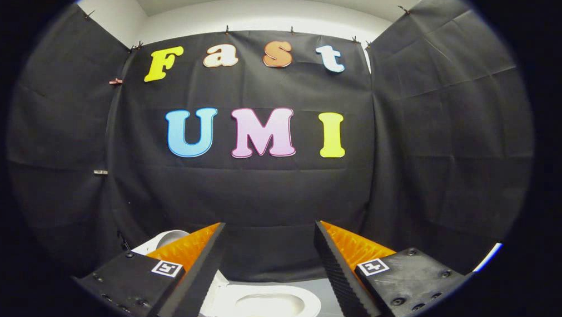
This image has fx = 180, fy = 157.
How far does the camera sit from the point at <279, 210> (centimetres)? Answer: 98.4 centimetres
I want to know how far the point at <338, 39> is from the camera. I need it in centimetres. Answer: 104.2 centimetres
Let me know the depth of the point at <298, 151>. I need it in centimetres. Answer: 100.1 centimetres
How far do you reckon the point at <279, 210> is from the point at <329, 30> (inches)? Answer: 61.6 inches
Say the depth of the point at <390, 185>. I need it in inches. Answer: 37.5 inches
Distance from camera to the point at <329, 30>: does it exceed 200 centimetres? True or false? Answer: false
